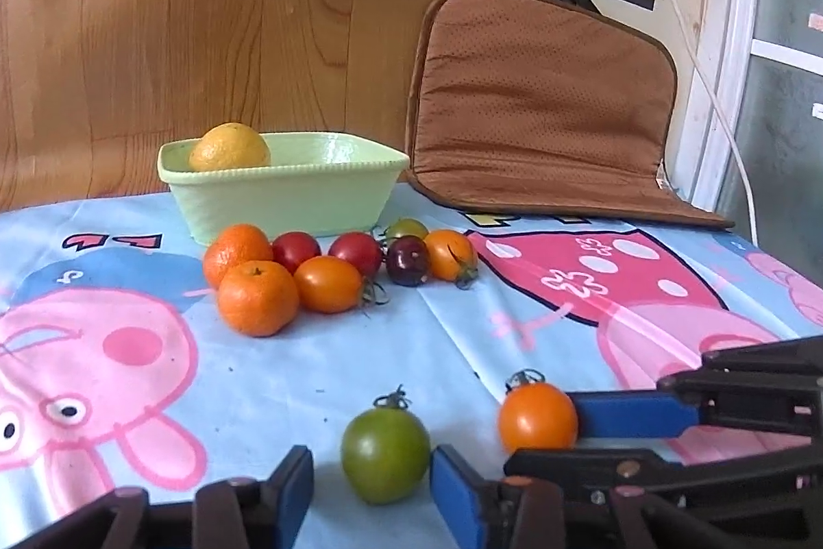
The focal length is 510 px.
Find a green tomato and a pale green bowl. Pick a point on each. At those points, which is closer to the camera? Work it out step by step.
Green tomato: pixel (385, 455), depth ≈ 14.4 cm
Pale green bowl: pixel (291, 190), depth ≈ 30.4 cm
Compare the depths: 14.4 < 30.4
Answer: green tomato
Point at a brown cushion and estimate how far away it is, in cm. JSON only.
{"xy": [545, 101], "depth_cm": 51.1}
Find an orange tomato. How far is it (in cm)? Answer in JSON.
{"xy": [537, 416], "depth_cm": 16.7}
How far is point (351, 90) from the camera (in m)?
0.480
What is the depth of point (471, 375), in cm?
21.7
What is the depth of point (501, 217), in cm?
40.8
